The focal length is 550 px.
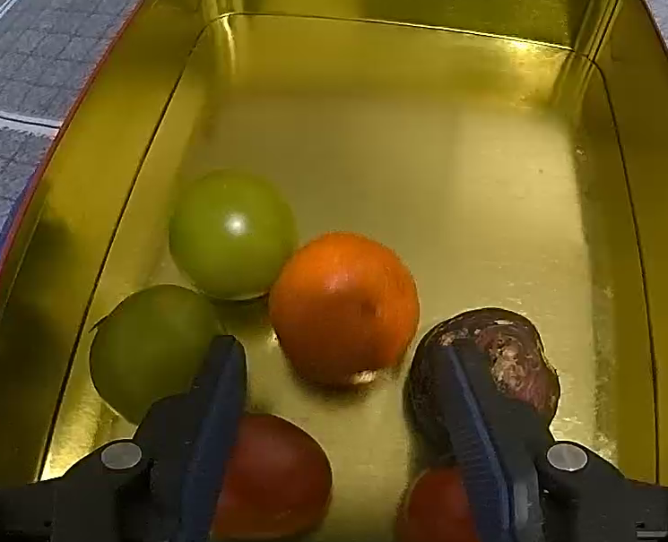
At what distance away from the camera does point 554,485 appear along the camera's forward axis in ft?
0.240

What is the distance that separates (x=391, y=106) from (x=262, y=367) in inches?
4.20

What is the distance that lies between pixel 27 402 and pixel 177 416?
68 millimetres

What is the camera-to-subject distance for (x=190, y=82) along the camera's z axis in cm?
20.3

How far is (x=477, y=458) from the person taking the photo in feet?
0.283

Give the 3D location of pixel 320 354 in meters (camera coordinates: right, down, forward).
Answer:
(-0.003, 0.020, 0.132)

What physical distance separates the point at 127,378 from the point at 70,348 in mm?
43

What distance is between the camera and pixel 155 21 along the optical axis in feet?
0.551

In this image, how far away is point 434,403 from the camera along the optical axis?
13.5cm

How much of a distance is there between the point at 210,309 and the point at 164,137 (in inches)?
3.39

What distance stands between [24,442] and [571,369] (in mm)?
156

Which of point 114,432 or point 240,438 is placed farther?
point 114,432

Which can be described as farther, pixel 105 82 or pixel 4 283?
pixel 105 82

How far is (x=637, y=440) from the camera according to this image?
14.0 centimetres

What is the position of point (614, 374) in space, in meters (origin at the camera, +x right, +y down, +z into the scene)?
(0.084, 0.033, 0.150)

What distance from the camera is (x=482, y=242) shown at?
0.562 feet

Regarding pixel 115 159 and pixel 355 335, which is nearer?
pixel 355 335

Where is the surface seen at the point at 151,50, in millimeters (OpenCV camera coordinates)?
(-63, -74, 170)

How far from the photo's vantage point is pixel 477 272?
0.547ft

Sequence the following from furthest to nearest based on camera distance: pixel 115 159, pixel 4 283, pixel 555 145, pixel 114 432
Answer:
1. pixel 555 145
2. pixel 115 159
3. pixel 114 432
4. pixel 4 283

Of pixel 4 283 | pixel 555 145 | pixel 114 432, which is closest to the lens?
pixel 4 283

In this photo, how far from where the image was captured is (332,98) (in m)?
0.199

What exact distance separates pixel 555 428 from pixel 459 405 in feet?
0.210
